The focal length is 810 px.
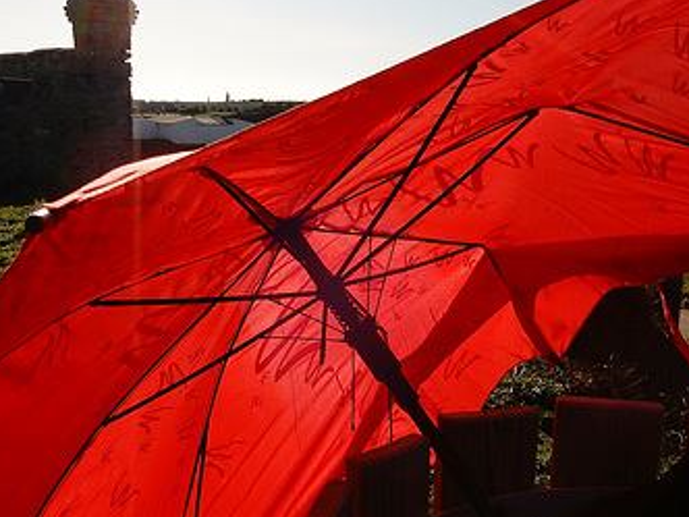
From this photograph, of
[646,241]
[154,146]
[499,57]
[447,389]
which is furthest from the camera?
[154,146]

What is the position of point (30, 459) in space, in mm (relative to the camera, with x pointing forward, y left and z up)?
(1288, 508, -326)

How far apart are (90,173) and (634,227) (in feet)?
50.8

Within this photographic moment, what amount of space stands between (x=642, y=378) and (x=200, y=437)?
14.6 ft

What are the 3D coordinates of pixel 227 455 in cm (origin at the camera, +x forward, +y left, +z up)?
(176, 26, -44)

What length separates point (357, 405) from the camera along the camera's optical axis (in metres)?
2.06

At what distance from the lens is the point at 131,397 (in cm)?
151

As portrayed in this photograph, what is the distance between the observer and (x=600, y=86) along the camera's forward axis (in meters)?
1.59

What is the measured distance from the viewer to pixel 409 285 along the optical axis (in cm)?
213

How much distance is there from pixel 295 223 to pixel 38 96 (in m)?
15.8

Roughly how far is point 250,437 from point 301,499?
0.81 feet

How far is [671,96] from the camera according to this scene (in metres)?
1.60

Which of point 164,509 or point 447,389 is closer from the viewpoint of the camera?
point 164,509

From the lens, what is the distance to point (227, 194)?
46.1 inches

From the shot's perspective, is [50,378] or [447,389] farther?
[447,389]

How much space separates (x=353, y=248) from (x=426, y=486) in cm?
57

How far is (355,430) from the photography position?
2.05 metres

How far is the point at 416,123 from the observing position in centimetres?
138

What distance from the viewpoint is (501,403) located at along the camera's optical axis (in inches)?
202

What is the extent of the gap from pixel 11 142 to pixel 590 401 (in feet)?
49.6

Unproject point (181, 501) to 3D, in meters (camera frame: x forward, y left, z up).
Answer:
(1.67, 0.34, -0.51)

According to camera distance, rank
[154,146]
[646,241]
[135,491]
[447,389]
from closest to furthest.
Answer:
[135,491]
[646,241]
[447,389]
[154,146]

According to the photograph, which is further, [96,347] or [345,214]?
[345,214]
